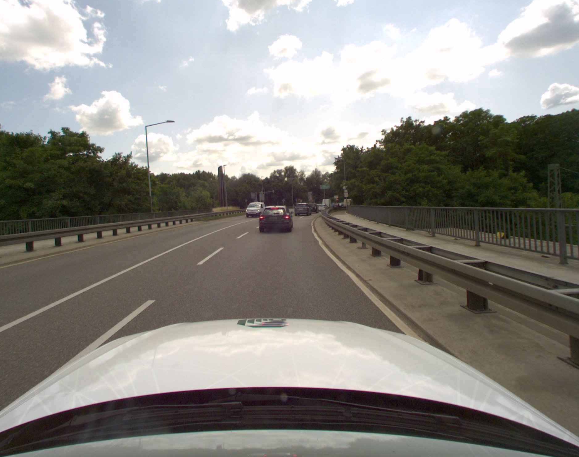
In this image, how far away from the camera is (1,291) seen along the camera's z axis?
5132 mm

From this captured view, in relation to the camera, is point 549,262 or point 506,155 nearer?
point 549,262

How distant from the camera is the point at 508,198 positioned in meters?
40.8

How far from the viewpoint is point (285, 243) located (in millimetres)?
11832

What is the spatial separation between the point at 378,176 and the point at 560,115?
35.0 m

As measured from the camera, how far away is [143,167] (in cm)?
2765

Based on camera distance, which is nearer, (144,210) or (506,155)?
(144,210)

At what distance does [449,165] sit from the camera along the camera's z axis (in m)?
46.1

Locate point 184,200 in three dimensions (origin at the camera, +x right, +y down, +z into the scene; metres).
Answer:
(-12.72, -3.24, 34.58)

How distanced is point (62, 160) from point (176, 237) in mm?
18309

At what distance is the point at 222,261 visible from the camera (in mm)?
8060

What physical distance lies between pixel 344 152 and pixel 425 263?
51.6 meters

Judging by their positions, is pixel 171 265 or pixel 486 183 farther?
pixel 486 183

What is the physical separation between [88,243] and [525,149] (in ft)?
229

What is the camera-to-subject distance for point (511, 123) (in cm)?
5885

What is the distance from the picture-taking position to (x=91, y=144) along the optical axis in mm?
25383

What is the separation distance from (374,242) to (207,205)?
1335 inches

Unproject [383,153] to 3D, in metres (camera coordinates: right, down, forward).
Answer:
(14.31, -11.61, 47.89)

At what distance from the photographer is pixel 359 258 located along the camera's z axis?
26.1ft

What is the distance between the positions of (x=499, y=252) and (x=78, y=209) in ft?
80.5

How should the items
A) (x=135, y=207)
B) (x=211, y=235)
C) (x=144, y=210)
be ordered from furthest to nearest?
(x=144, y=210) > (x=135, y=207) > (x=211, y=235)

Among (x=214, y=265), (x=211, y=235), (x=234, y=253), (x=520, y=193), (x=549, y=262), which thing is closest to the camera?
(x=549, y=262)

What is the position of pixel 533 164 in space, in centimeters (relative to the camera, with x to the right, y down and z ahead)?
(4126, -1108, 5579)
